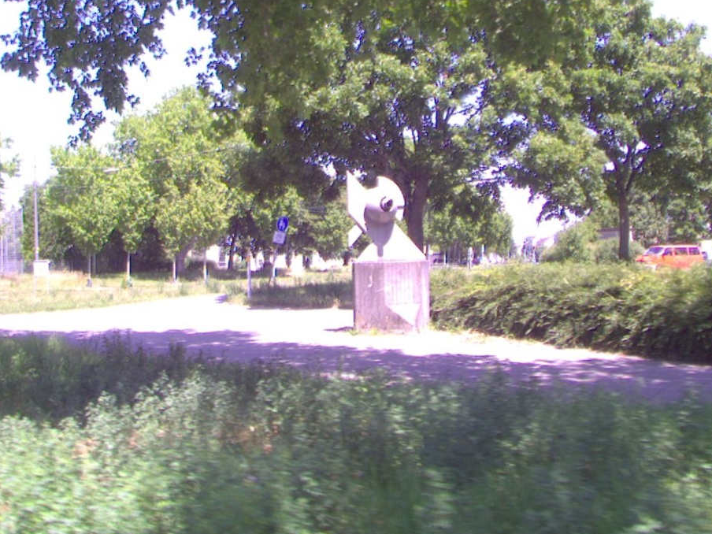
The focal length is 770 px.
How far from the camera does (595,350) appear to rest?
1266 centimetres

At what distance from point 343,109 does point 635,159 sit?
1322cm

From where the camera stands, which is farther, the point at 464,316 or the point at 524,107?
the point at 524,107

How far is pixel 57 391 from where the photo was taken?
26.3 feet

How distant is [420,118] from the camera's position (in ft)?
84.6

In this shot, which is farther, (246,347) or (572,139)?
(572,139)

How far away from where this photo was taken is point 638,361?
11335mm

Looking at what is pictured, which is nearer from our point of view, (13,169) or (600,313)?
(600,313)

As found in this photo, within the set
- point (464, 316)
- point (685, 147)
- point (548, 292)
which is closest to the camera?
point (548, 292)

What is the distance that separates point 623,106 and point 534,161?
744 cm

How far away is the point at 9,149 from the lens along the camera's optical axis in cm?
5639

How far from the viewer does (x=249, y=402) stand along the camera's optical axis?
23.9 feet

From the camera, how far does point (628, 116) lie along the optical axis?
89.4 feet

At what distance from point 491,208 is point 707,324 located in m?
20.1

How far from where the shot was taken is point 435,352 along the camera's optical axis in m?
12.8

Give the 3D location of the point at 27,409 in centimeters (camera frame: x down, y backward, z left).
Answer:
(131, -725, 316)

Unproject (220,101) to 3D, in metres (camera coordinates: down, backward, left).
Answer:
(-1.73, -8.41, 1.50)

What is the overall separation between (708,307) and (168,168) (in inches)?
2185

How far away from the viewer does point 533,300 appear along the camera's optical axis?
1393 cm

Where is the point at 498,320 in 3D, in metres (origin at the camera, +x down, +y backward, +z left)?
(0.98, -14.84, -2.68)

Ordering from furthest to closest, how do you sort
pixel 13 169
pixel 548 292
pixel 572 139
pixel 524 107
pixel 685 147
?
1. pixel 13 169
2. pixel 685 147
3. pixel 572 139
4. pixel 524 107
5. pixel 548 292

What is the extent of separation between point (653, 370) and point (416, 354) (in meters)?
3.68

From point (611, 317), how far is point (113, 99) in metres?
8.72
